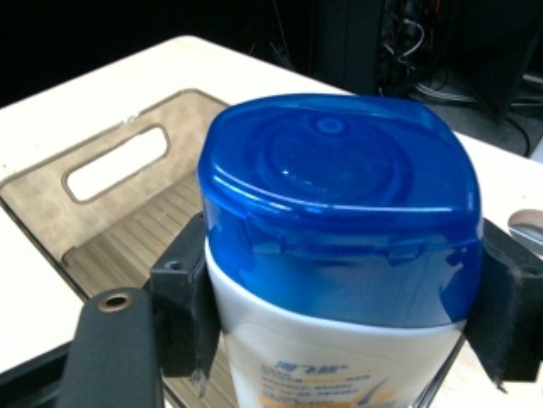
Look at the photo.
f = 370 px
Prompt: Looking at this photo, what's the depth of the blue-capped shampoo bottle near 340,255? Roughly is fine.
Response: Estimated at 0.06 meters.

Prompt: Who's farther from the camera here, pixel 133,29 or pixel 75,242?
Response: Pixel 133,29 is deeper.

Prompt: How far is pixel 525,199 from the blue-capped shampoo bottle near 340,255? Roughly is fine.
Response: It comes to 0.31 meters.

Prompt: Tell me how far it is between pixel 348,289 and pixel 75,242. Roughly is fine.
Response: They're about 0.28 meters apart.

